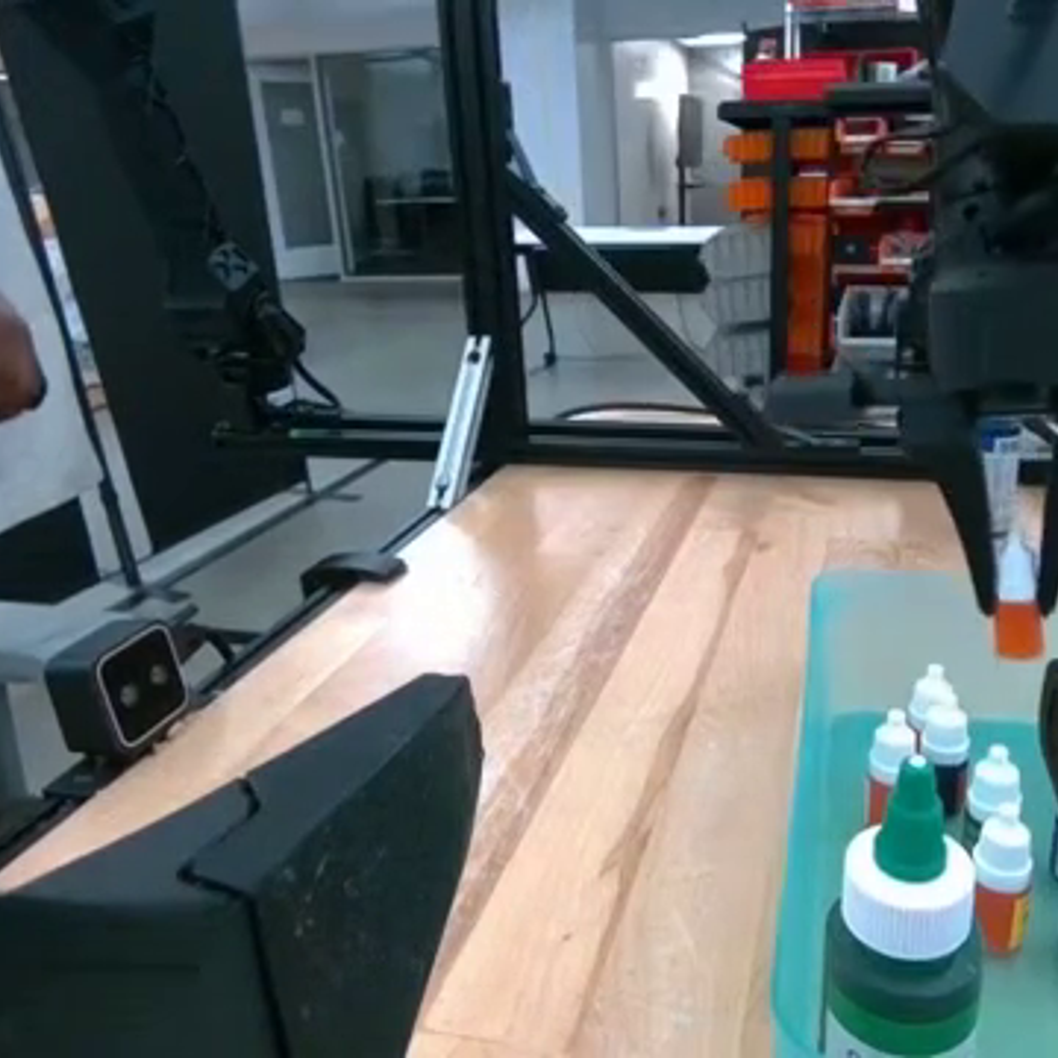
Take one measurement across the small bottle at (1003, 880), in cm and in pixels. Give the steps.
Real span ≈ 4.5 cm
Endpoints: (1003, 806), (1003, 953)
Apparent span = 953 − 806 = 147 px
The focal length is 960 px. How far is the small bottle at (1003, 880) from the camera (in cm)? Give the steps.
Distance from the camera = focal length × real span ÷ apparent span = 960 × 4.5 ÷ 147 = 29.4 cm
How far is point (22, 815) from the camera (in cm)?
37.6
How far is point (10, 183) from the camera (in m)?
2.08
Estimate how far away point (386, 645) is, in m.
0.51
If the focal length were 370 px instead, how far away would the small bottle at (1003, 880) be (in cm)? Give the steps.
Distance from the camera = focal length × real span ÷ apparent span = 370 × 4.5 ÷ 147 = 11.3 cm
